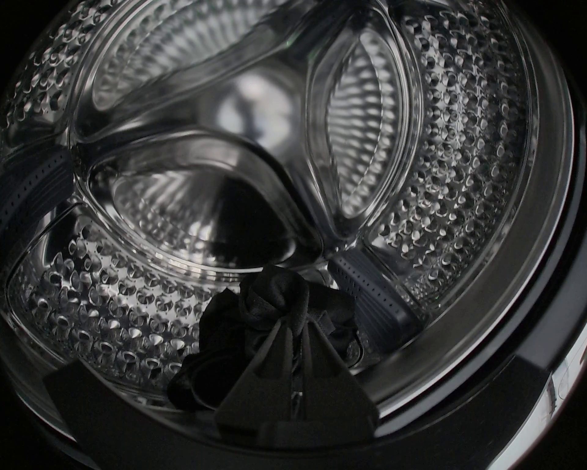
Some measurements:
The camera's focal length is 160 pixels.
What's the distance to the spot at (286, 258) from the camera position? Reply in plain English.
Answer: Roughly 26.3 centimetres.
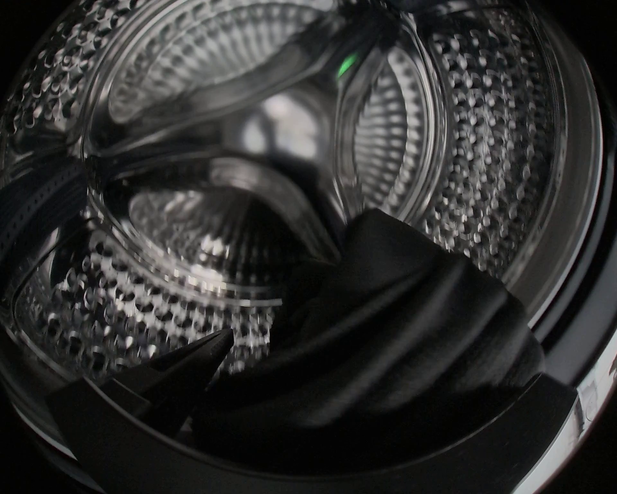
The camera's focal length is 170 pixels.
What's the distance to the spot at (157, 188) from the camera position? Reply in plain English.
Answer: Roughly 13.4 centimetres.
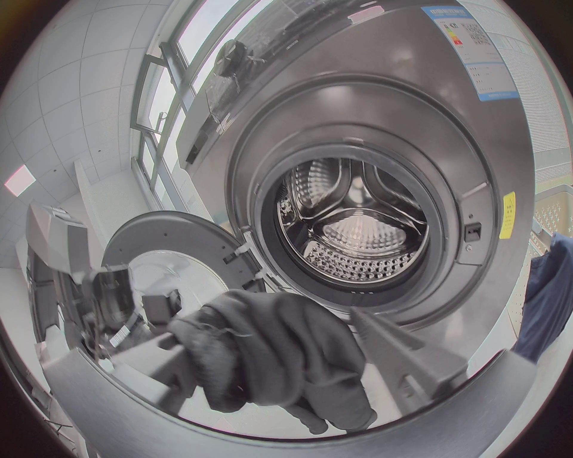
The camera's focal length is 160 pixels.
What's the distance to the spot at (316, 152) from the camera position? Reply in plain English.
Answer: Roughly 17.0 centimetres.
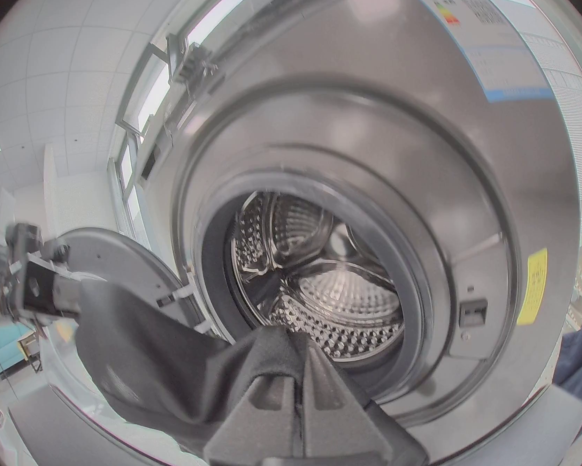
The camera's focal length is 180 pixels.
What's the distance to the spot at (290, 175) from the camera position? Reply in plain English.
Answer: Roughly 14.1 centimetres.
